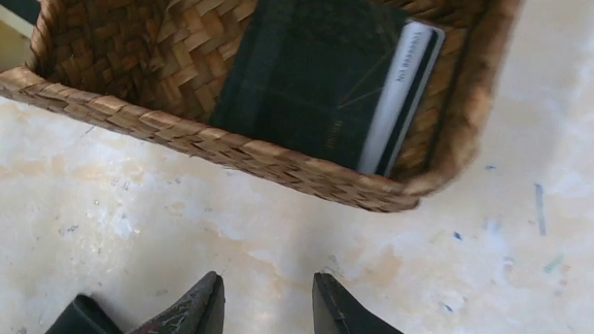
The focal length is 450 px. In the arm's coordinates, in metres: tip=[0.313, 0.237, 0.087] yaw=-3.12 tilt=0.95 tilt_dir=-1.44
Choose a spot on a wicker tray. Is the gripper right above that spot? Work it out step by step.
Wicker tray: pixel (140, 28)
Spot straight below the gripper: (293, 271)
Offset right in the picture ~ -0.073 m
Offset up in the picture ~ 0.117 m
Picture right, in the arm's axes = (cos(yaw), sin(yaw)) = (cos(-3.12), sin(-3.12)) = (-1.000, -0.022)
Picture up, in the arm's axes = (-sin(yaw), cos(yaw)) = (0.022, -1.000)
Move = offset right * picture right + offset up * picture up = -0.073 * (-1.000, -0.022) + 0.117 * (0.022, -1.000) = (0.076, -0.115) m
New position = tip + move = (0.313, 0.237) + (0.076, -0.115) = (0.389, 0.122) m
Distance to move = sqrt(0.076**2 + (-0.115)**2) = 0.138 m
Lined up (within 0.02 m)? 0.138 >= 0.02, so no
